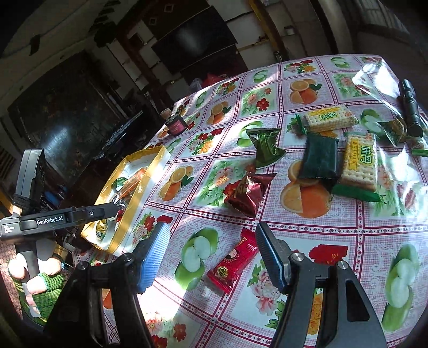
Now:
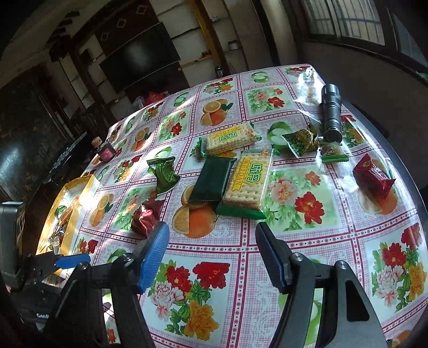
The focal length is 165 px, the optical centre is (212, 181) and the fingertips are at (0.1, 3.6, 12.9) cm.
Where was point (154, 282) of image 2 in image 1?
[258, 269]
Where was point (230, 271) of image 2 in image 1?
[348, 255]
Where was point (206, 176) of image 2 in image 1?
[315, 153]
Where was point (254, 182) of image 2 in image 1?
[367, 164]
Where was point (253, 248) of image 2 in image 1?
[369, 230]
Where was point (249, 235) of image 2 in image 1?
[364, 217]
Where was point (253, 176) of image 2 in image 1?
[365, 157]
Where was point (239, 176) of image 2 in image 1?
[352, 156]
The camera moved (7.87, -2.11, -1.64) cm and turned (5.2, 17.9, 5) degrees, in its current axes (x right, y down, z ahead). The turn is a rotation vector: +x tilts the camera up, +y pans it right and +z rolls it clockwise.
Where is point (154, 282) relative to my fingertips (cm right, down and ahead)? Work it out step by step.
In image 1: (258, 269)
Lens distortion: too large to triangulate
Depth ≈ 16.2 cm
Right of the camera ≈ -6.9 cm
Down from the camera ≈ 12.2 cm
Offset = (right, down, depth) − fingertips = (-6.9, 12.2, 16.2) − (0.1, 3.6, 12.9) = (-7.0, 8.6, 3.3) cm
Between the fingers? no
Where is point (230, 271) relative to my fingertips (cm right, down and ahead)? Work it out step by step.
In image 1: (348, 255)
Lens distortion: too large to triangulate
Depth ≈ 14.8 cm
Right of the camera ≈ 1.9 cm
Down from the camera ≈ 9.2 cm
Offset = (right, down, depth) − fingertips = (1.9, 9.2, 14.8) − (0.1, 3.6, 12.9) = (1.8, 5.6, 1.9) cm
Between the fingers? no
